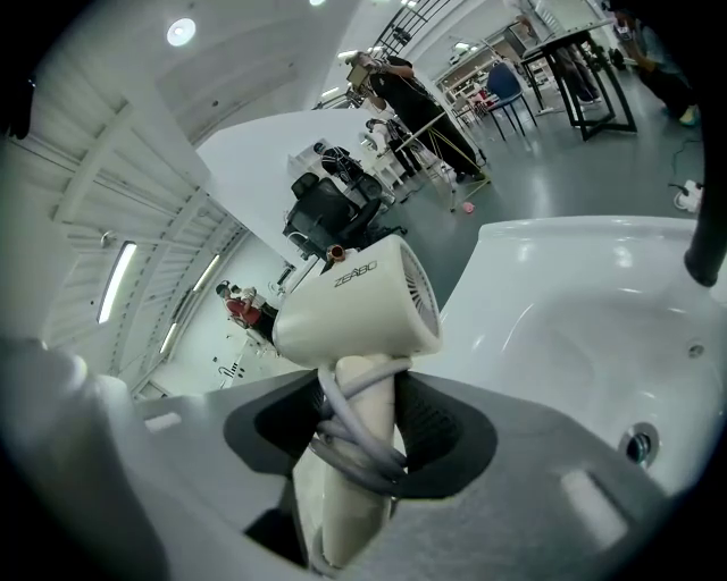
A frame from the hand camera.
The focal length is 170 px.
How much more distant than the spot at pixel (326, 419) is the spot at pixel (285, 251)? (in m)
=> about 2.295 meters
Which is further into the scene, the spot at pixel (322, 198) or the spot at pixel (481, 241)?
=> the spot at pixel (322, 198)
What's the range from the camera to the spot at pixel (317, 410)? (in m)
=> about 0.080 meters
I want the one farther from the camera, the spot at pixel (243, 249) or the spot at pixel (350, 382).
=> the spot at pixel (243, 249)
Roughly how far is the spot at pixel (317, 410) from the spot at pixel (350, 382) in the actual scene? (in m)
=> about 0.027 meters
